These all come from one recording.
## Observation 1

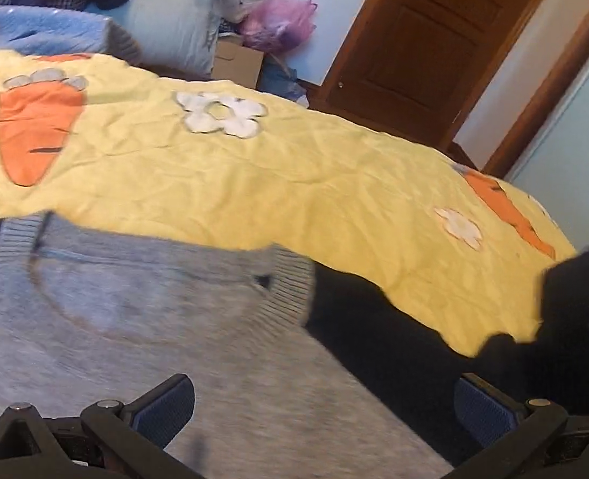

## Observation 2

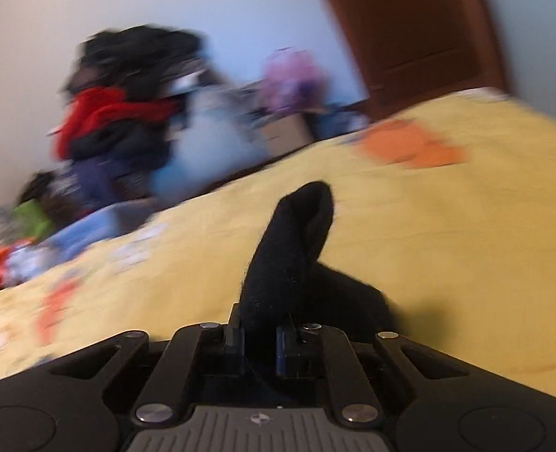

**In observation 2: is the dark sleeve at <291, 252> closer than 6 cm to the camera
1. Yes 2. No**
2

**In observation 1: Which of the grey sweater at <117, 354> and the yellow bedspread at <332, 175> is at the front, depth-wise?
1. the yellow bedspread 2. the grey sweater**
2

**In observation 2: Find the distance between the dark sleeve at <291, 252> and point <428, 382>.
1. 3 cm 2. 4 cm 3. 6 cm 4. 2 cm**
3

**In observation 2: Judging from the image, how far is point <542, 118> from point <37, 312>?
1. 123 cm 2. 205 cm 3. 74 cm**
3

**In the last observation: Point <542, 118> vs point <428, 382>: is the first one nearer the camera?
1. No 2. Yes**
1

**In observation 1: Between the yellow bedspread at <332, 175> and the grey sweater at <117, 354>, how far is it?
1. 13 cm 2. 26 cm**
2

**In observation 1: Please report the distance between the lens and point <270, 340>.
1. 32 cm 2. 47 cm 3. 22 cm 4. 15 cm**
3

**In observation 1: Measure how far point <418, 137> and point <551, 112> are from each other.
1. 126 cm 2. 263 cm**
1

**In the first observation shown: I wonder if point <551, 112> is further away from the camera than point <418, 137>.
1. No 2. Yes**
1

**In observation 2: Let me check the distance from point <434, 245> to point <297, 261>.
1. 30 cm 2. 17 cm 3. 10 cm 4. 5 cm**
2

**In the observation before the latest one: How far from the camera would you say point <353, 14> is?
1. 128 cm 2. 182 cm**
2

